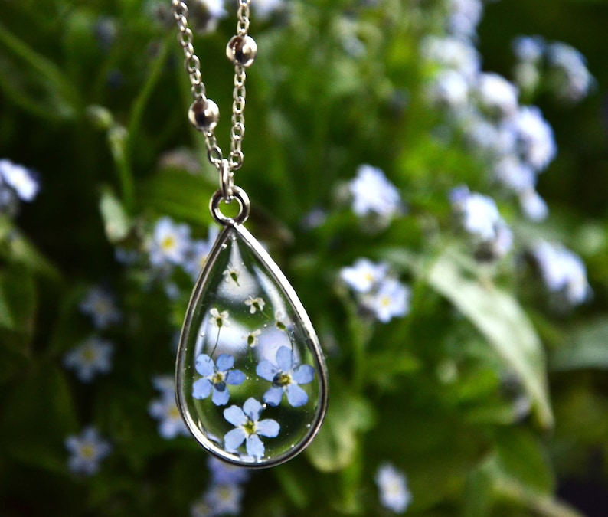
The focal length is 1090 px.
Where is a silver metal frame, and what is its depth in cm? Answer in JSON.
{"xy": [299, 315], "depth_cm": 15.0}
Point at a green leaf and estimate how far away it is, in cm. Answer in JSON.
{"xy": [498, 327], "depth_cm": 19.7}
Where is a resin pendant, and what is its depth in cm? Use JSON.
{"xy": [250, 358], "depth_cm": 15.0}
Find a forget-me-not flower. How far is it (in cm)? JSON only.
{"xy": [249, 428], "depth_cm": 15.1}
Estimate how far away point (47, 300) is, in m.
0.194
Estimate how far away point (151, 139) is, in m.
0.205
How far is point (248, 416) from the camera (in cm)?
15.1
